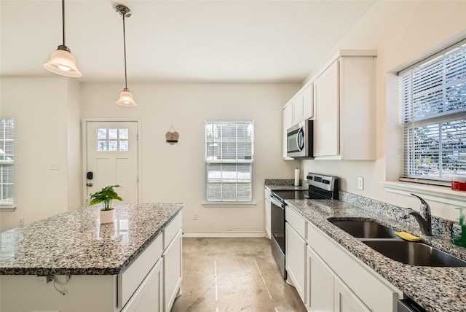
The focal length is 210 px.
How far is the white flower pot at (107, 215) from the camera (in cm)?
151.8
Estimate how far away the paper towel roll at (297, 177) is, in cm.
367.0
